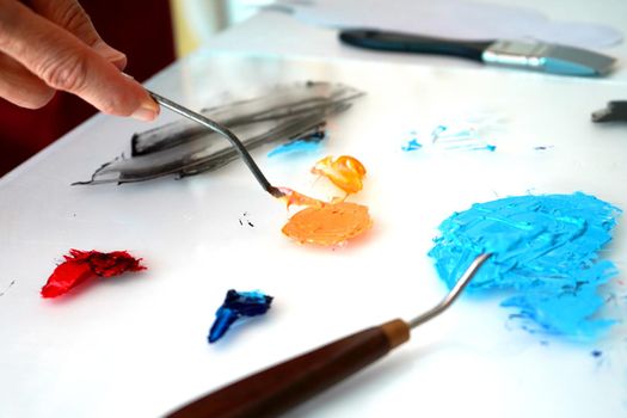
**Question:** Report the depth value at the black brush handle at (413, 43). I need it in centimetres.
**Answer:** ~68.2 cm.

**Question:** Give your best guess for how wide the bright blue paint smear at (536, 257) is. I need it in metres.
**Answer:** ~0.074 m.

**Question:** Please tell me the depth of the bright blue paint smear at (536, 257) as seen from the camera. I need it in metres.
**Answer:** ~0.463 m.

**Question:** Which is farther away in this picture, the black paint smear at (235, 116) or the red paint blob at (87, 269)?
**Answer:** The black paint smear.

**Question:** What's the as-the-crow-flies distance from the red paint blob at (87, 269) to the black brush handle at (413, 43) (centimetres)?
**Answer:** ~29.4 cm.

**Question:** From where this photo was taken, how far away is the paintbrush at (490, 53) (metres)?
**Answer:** ~0.659 m.

